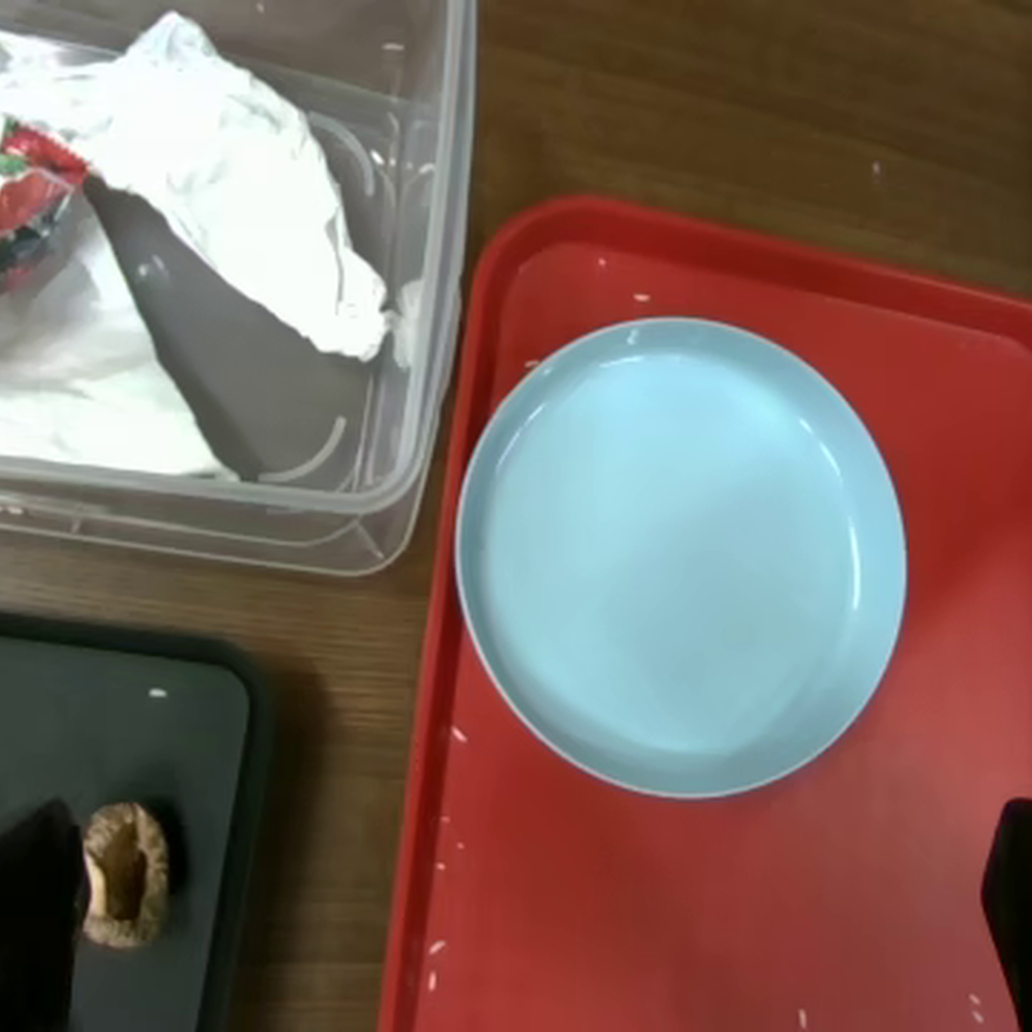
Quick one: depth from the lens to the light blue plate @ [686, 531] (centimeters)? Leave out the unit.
37.6
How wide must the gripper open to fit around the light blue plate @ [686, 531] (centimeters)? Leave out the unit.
18.0
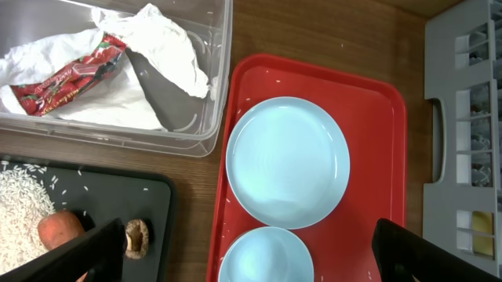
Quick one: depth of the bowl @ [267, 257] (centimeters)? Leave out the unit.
34.2
